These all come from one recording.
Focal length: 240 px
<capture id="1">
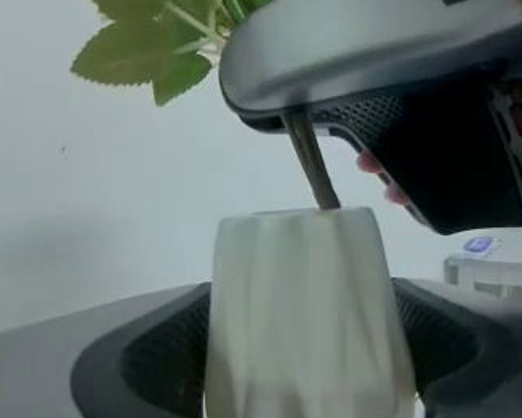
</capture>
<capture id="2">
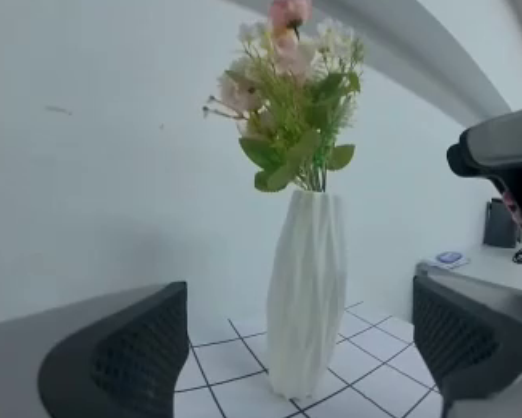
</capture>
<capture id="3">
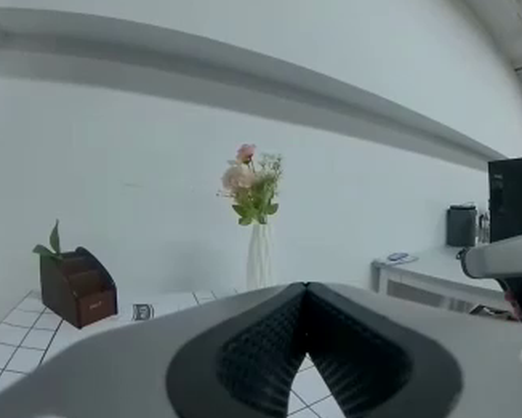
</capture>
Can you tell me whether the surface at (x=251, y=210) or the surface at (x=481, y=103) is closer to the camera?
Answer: the surface at (x=251, y=210)
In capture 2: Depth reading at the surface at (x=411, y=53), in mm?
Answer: roughly 592 mm
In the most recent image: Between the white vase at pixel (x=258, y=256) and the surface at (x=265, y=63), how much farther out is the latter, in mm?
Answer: roughly 143 mm
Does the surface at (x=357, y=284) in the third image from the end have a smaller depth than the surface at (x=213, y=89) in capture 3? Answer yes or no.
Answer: yes
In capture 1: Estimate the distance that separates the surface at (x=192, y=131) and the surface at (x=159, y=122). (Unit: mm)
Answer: roughly 44 mm
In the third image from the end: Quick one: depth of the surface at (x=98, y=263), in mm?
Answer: roughly 265 mm
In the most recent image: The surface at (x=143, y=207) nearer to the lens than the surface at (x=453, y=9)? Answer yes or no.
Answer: yes
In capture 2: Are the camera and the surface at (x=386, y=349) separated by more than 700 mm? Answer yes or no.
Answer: no
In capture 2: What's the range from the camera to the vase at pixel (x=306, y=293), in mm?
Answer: roughly 200 mm
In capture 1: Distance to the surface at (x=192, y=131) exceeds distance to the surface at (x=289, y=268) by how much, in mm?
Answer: roughly 240 mm
